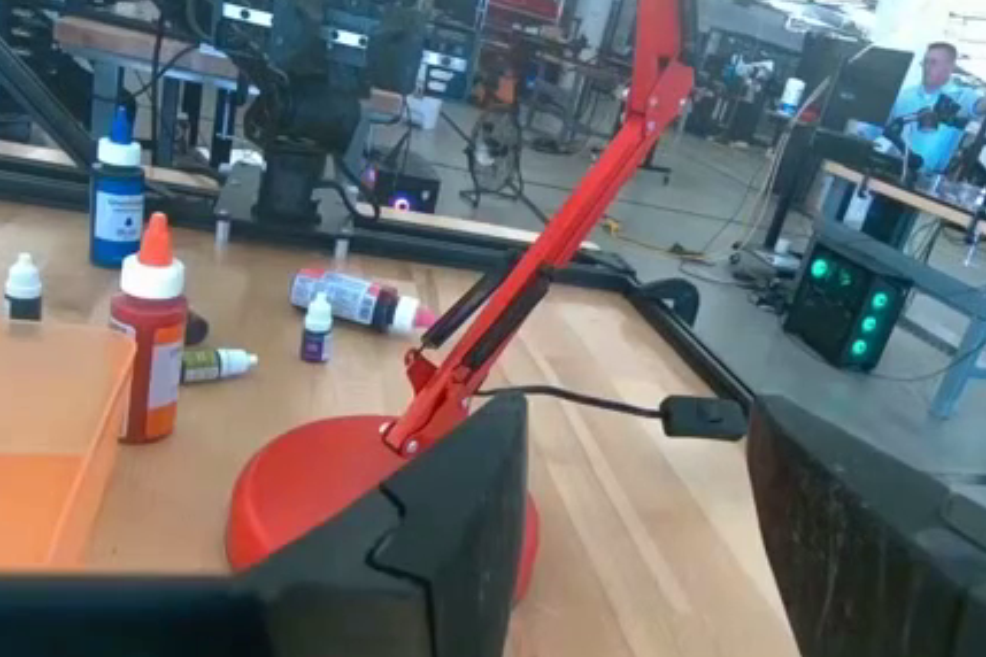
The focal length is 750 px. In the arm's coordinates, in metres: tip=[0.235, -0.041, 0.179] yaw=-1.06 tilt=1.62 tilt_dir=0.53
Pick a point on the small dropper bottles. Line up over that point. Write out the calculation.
Small dropper bottles: pixel (26, 295)
Spot straight below the gripper: below the image
Error right in the image ≈ -0.258 m
Error up in the image ≈ 0.253 m
Image right, in the arm's axes = (cos(yaw), sin(yaw)) = (cos(-1.06), sin(-1.06)) = (0.489, -0.872)
Image up, in the arm's axes = (-sin(yaw), cos(yaw)) = (0.872, 0.489)
Move = error right × image right + error up × image up = -0.258 × (0.489, -0.872) + 0.253 × (0.872, 0.489) = (0.094, 0.349) m
Target = tip + move = (0.235, -0.041) + (0.094, 0.349) = (0.329, 0.308) m
Length of the move = √(0.094² + 0.349²) = 0.361 m
Lined up before moving (within 0.02 m)? 0.361 ≥ 0.02, so no
